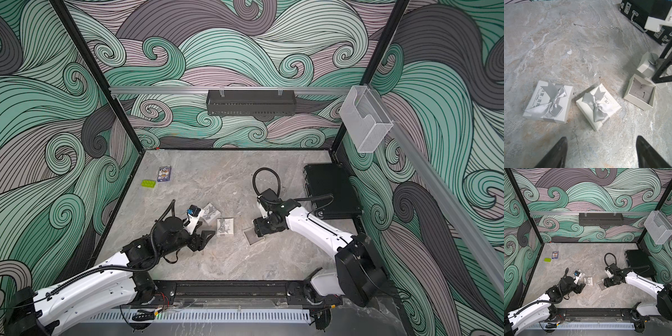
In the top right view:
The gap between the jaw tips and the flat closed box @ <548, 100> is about 5.7 inches.
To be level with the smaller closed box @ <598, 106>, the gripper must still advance 3.9 inches.
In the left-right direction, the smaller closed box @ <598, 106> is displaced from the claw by 0.3 inches left.
